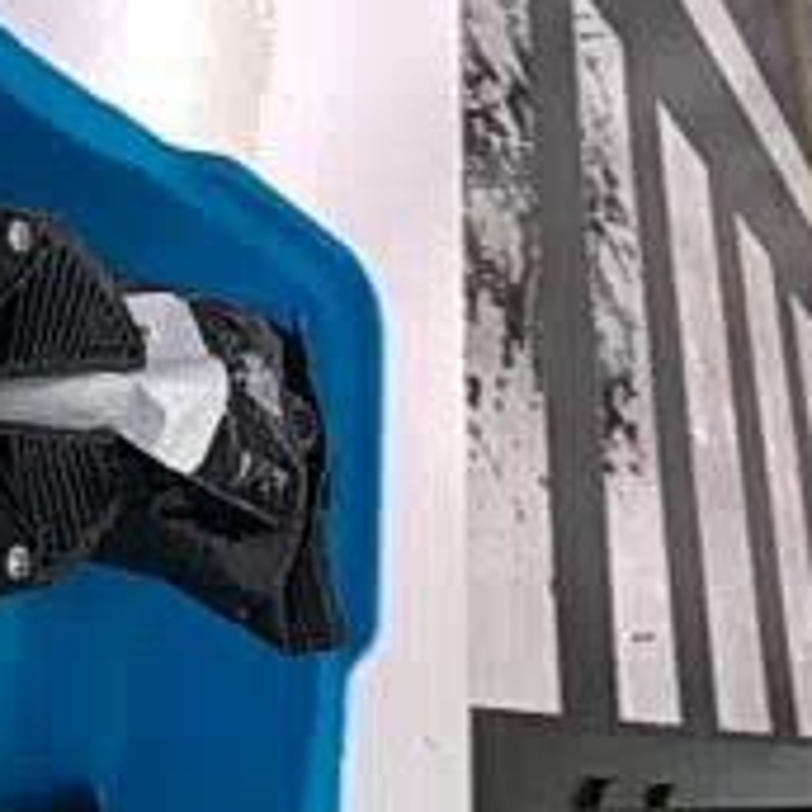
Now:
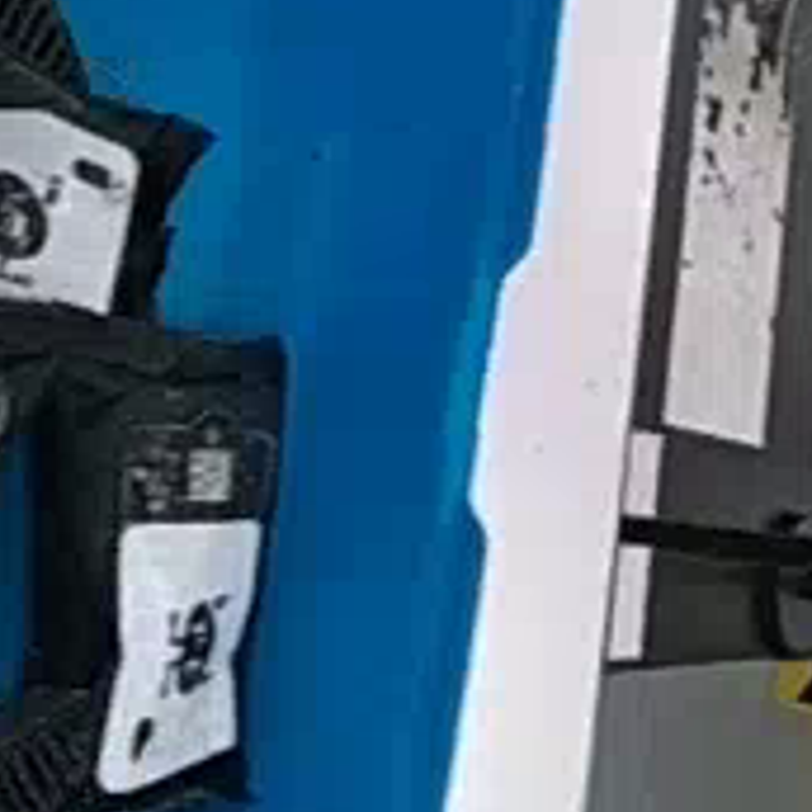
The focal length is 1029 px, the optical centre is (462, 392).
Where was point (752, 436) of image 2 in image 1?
[550, 704]
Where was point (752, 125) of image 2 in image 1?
[509, 398]
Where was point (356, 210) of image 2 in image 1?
[173, 611]
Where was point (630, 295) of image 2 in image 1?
[457, 634]
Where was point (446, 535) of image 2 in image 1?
out of view
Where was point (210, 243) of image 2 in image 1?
out of view
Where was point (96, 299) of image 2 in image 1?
out of view
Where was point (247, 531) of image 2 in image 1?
out of view
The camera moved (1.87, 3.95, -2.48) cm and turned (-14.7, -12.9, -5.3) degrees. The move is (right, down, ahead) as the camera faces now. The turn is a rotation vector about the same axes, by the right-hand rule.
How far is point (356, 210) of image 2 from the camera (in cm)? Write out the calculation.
In image 1: (173, 611)
Lens distortion: small
With the camera's turn undone = (173, 611) rotated by (14.7, 12.9, 5.3) degrees = (410, 324)
Shift in y = 324 - 210 = 114 px
Pixels from centre = 324 - 392 = -68 px
Depth = (focal length × move down - pixels from centre × move ahead) / shift = (1029 × 3.95 - (-68) × (-2.48)) / 114 = (4064.55 - 168.64) / 114 = 3895.91 / 114 = 34.2 cm
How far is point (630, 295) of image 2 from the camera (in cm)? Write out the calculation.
In image 1: (457, 634)
Lens distortion: small
With the camera's turn undone = (457, 634) rotated by (14.7, 12.9, 5.3) degrees = (680, 377)
Shift in y = 377 - 295 = 82 px
Pixels from centre = 377 - 392 = -15 px
Depth = (focal length × move down - pixels from centre × move ahead) / shift = (1029 × 3.95 - (-15) × (-2.48)) / 82 = (4064.55 - 37.2) / 82 = 4027.35 / 82 = 49.1 cm
